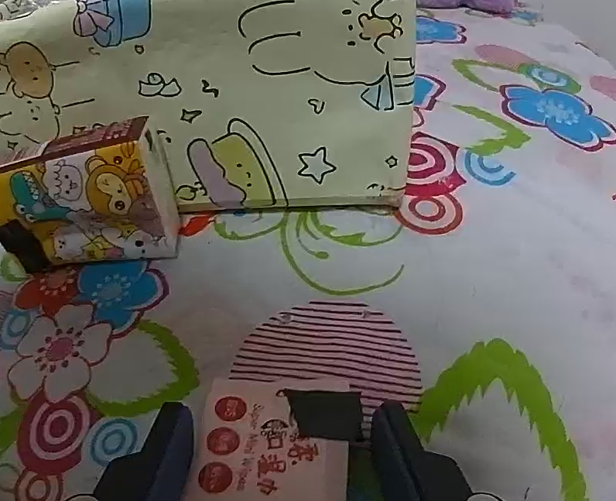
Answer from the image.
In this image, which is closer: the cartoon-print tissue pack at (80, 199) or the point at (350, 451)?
The point at (350, 451)

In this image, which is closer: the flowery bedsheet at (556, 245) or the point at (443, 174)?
The flowery bedsheet at (556, 245)

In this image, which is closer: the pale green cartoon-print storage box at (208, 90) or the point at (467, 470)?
The point at (467, 470)

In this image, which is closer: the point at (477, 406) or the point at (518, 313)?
The point at (477, 406)

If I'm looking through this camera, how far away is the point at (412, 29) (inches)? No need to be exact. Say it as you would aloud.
Six inches

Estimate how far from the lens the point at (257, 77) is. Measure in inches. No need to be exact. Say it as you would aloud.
Six inches

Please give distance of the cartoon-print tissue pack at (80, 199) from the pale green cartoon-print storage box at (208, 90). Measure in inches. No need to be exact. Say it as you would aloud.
Two inches

